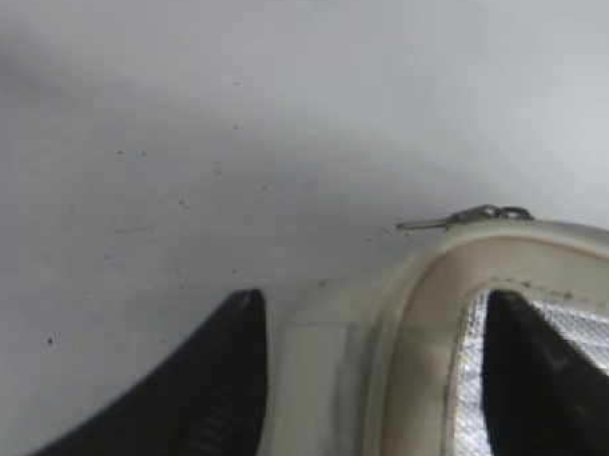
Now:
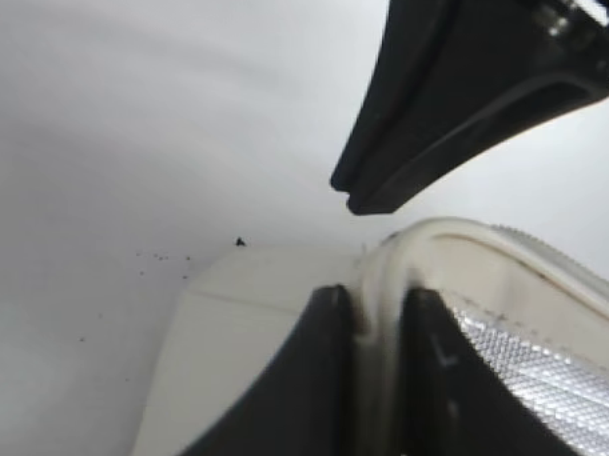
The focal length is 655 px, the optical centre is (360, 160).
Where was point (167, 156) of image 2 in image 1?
[397, 150]
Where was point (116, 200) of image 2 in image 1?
[356, 178]
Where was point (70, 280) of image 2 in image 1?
[315, 235]
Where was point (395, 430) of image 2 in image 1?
on the gripper
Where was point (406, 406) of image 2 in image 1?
on the gripper
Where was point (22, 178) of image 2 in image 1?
[291, 148]
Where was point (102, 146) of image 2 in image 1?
[350, 133]
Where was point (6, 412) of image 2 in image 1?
hidden
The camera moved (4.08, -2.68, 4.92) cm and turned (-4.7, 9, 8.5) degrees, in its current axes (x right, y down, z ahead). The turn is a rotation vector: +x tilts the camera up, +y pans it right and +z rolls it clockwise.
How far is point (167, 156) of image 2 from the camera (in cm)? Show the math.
Match in image 1: (397, 150)
Lens distortion: small
Without the rotation = (397, 150) rotated by (4.7, -9, -8.5) degrees = (288, 98)
Shift in x = 288 − 167 = 121 px
Pixels from centre = 288 − 360 = -72 px
Depth = (focal length × move right − pixels from centre × move ahead) / shift = (655 × 4.08 − (-72) × 4.92) / 121 = (2672.4 − (-354.24)) / 121 = 3026.64 / 121 = 25.0 cm
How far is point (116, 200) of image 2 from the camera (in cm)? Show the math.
Match in image 1: (356, 178)
Lens distortion: small
Without the rotation = (356, 178) rotated by (4.7, -9, -8.5) degrees = (251, 132)
Shift in x = 251 − 116 = 135 px
Pixels from centre = 251 − 360 = -109 px
Depth = (focal length × move right − pixels from centre × move ahead) / shift = (655 × 4.08 − (-109) × 4.92) / 135 = (2672.4 − (-536.28)) / 135 = 3208.68 / 135 = 23.8 cm
